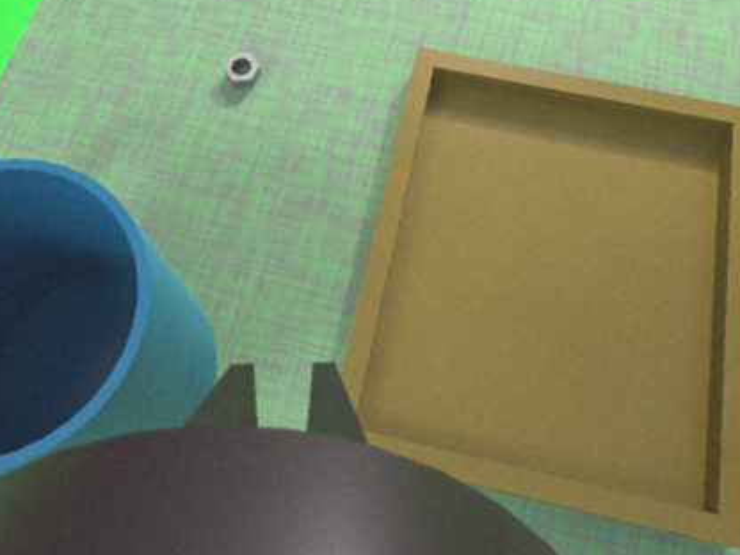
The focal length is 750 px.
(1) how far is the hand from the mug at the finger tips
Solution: 15.9 centimeters
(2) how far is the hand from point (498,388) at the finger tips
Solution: 13.3 centimeters
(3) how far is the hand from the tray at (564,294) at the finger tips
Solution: 15.6 centimeters
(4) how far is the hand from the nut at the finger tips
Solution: 19.5 centimeters
